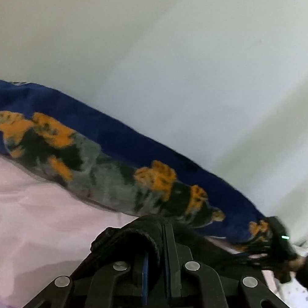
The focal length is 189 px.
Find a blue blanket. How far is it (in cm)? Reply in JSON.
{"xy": [123, 144], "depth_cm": 27.2}
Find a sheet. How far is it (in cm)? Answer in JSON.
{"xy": [1, 193], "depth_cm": 16.2}
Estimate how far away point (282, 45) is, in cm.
28.5
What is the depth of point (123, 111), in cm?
36.4
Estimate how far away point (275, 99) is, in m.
0.382
